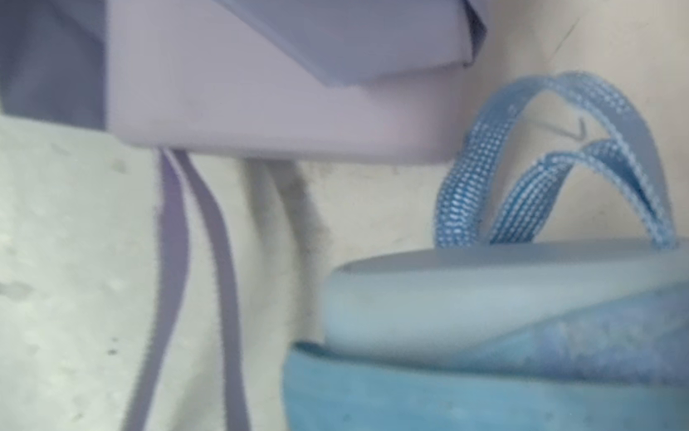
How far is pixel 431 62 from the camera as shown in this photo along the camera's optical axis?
9.3 cm

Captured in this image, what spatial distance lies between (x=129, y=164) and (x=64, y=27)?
0.025 meters

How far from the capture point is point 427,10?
0.092 metres

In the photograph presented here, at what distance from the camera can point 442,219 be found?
0.363 ft

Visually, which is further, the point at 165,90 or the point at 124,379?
the point at 124,379

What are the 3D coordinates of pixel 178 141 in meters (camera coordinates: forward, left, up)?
(0.100, 0.025, 0.011)

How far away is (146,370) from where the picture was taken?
4.94 inches

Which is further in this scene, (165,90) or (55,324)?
(55,324)

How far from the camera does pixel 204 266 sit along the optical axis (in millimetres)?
125

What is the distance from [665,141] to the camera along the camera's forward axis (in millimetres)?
115

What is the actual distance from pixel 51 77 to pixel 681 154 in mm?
128

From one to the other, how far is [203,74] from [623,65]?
0.088 meters

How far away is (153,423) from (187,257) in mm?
31

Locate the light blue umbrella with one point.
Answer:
[506,289]

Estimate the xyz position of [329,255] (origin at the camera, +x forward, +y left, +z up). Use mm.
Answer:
(122, 2, -8)

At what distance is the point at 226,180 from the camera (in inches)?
4.91

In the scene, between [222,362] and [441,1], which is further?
[222,362]

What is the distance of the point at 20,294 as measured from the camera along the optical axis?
0.421 ft
